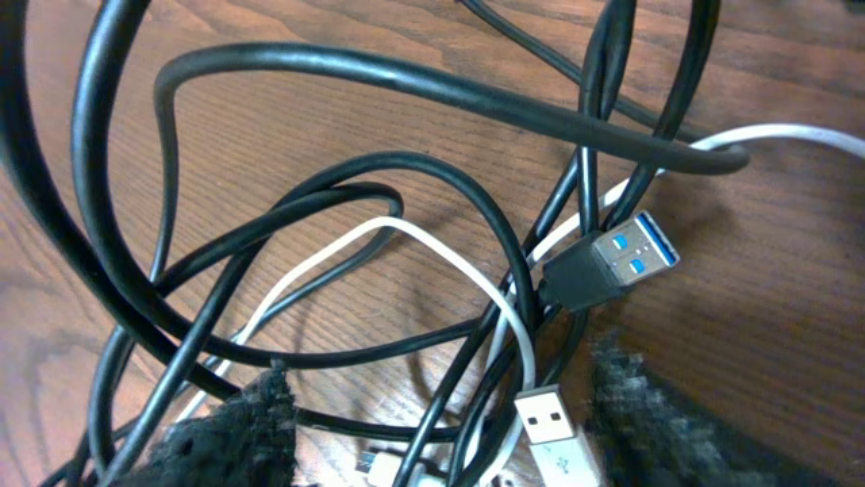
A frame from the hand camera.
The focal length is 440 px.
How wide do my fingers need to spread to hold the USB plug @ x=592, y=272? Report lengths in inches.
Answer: 0.6 inches
